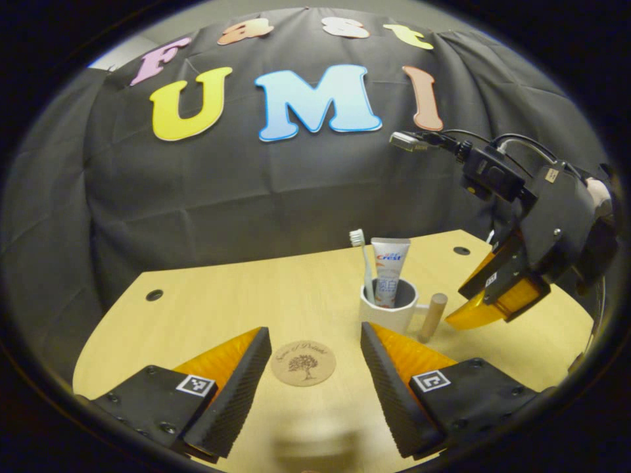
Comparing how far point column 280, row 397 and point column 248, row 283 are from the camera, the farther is point column 248, row 283.
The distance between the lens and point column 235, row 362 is 8.6 cm.
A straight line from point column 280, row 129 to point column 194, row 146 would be 31.3 cm long.
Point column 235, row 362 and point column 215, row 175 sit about 70.6 cm from each other.
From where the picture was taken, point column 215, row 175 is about 64.0 cm away.
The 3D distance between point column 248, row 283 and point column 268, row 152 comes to 47.7 cm.
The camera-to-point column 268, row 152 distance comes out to 64.4 cm.
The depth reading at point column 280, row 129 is 62.3 cm.
